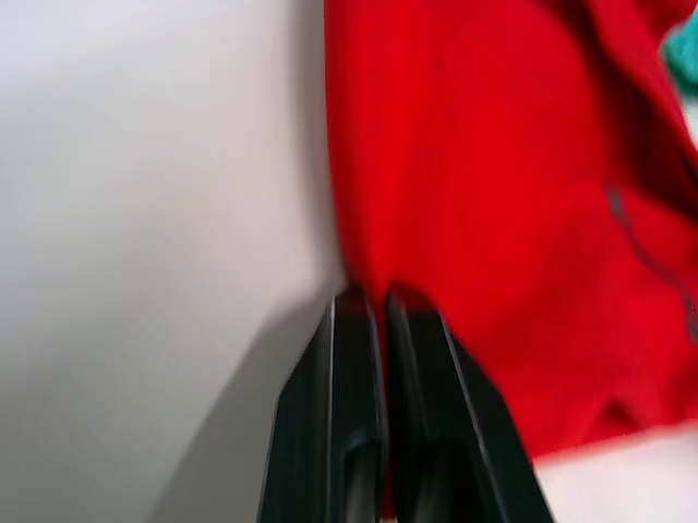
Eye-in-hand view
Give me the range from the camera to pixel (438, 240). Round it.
0.10 meters
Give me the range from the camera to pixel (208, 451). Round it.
0.08 meters
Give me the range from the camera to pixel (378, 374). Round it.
0.06 meters
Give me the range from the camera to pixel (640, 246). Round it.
0.14 meters
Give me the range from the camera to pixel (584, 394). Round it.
0.10 meters
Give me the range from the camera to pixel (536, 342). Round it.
0.11 meters
